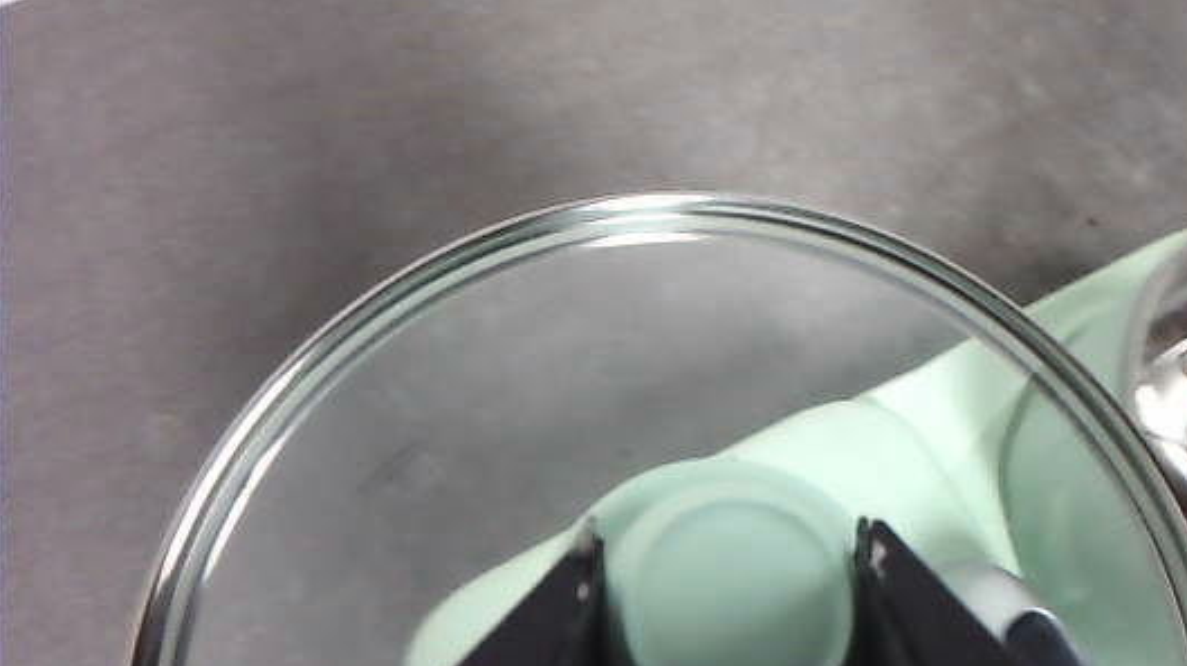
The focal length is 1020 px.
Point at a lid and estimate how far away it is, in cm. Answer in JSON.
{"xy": [539, 375], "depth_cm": 38.3}
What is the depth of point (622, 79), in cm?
44.1
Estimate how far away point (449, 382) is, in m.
0.376
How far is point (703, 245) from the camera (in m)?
0.169
